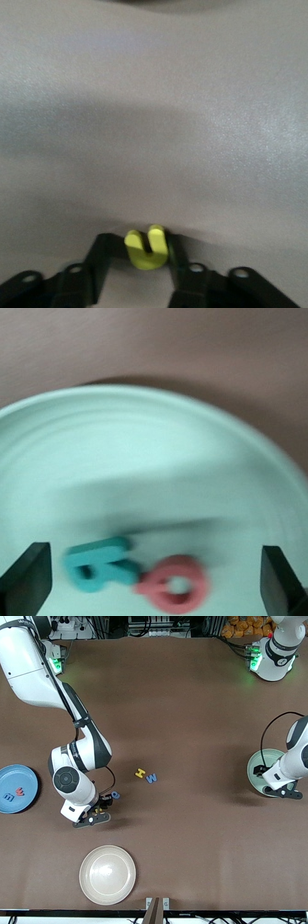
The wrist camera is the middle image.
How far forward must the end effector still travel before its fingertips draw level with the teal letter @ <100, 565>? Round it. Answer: ~2 cm
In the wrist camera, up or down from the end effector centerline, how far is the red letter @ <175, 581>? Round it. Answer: Down: 2 cm
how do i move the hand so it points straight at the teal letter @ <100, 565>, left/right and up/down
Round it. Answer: Left: 3 cm / down: 1 cm
